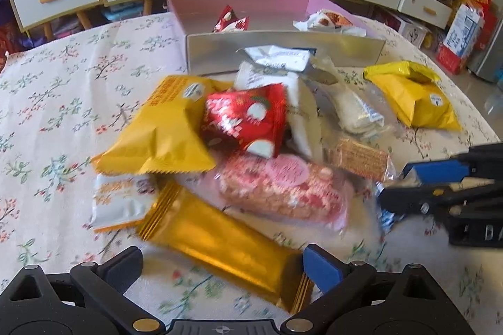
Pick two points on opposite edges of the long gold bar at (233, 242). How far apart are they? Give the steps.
Physical span ≈ 3.3 cm
Opposite edges: (215, 274), (244, 223)
Span in pixels = √((244 - 215)² + (274 - 223)²) = 59 px
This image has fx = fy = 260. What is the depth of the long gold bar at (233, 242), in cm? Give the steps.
Distance = focal length × physical span / span in pixels = 260 × 3.3 / 59 = 14.5 cm
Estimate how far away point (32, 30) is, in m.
0.754
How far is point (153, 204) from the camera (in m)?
0.156
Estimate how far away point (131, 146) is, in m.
0.152
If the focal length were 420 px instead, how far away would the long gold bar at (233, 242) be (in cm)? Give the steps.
Distance = focal length × physical span / span in pixels = 420 × 3.3 / 59 = 23.5 cm
